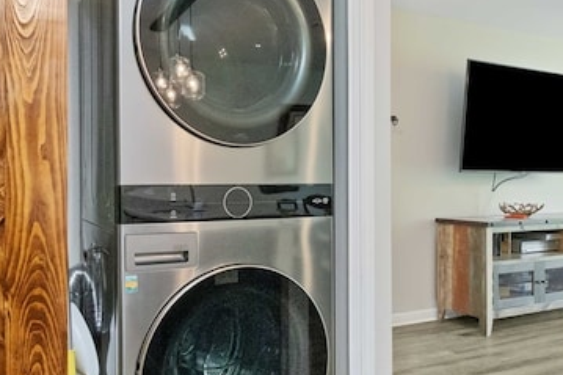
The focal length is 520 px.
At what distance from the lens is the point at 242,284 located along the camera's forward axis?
1497mm

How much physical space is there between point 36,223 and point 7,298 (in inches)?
7.2

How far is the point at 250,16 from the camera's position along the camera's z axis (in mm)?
1545

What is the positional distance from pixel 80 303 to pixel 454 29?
3.88 m

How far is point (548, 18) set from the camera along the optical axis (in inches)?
183

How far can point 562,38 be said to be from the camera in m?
5.34

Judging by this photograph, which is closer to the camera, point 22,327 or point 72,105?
point 22,327

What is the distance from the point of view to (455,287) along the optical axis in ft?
14.1

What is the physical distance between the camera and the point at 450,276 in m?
4.33

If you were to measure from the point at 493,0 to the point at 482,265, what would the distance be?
1994 millimetres

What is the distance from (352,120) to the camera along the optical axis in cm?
172

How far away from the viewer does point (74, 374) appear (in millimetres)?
1690

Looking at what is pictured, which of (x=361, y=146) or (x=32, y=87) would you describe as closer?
(x=32, y=87)

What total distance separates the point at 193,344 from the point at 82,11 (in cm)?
142

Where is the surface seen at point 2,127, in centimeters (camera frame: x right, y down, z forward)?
(-63, -13, 112)

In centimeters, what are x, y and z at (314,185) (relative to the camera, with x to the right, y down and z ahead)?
(10, 0, 163)

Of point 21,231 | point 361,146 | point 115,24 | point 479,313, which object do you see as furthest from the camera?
point 479,313

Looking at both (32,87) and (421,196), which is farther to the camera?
(421,196)

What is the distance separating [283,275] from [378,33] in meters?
0.84

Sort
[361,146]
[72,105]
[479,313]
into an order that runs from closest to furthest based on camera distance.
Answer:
1. [361,146]
2. [72,105]
3. [479,313]

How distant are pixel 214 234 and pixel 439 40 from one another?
3688mm

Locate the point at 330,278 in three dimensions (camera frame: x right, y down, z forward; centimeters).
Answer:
(15, 29, 166)

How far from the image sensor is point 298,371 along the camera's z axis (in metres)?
1.60
